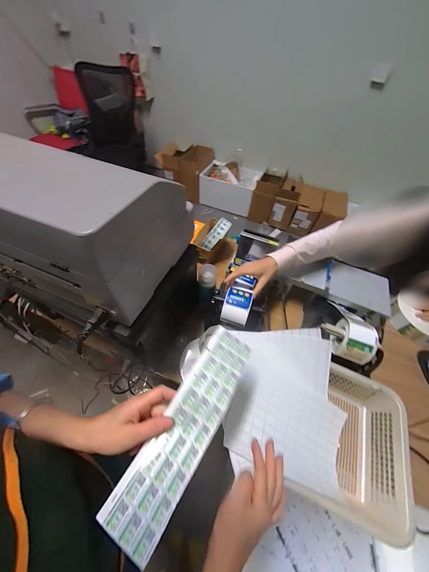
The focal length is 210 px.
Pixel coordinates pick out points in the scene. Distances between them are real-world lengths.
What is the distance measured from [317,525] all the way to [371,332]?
0.59 m

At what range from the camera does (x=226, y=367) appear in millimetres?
334

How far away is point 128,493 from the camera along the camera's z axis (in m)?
0.25

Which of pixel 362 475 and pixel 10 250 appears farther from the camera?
pixel 362 475

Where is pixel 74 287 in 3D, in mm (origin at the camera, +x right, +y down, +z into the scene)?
(-210, 3, 311)

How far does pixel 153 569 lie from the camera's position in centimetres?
82.4

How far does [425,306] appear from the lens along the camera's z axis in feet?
2.21

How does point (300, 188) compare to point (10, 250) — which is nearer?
point (10, 250)

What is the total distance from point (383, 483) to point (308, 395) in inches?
7.73

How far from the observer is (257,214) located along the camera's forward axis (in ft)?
6.91

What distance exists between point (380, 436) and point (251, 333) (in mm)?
370

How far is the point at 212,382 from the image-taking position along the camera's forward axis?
315 mm

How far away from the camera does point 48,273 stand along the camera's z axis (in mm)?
310

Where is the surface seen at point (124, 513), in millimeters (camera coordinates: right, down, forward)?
(-103, 260, 236)

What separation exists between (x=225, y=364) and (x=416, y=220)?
31.34 inches

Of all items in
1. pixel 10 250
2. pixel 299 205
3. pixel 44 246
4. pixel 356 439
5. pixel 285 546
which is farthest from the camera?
pixel 299 205

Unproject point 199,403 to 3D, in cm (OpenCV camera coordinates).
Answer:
(-2.2, 17.1, 29.9)

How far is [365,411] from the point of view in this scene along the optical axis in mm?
521

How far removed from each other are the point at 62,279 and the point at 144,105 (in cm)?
241.1

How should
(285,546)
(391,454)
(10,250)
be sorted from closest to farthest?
(10,250), (391,454), (285,546)

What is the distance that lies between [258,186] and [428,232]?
1465 millimetres

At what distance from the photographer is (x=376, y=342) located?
0.47 meters
